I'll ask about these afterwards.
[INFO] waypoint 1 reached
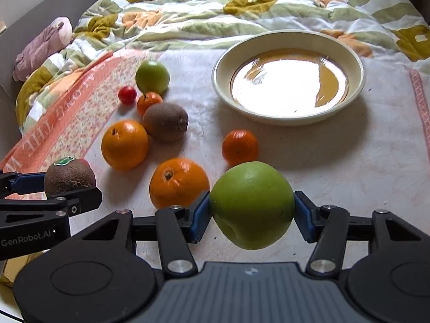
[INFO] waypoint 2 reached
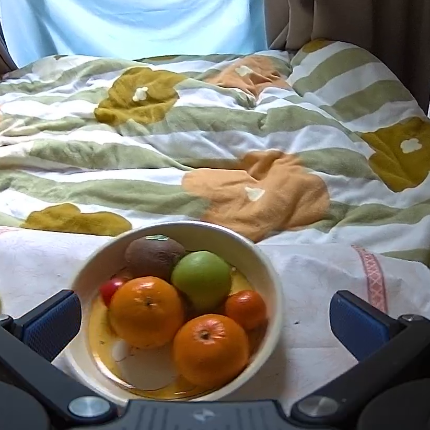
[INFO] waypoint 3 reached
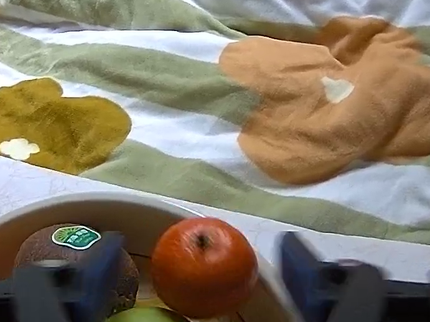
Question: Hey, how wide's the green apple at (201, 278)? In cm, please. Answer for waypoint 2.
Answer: around 5.2 cm

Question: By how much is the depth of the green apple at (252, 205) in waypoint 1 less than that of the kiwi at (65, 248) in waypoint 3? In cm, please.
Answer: 6.3 cm

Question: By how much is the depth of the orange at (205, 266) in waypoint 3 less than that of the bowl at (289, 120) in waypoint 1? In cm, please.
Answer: 11.9 cm

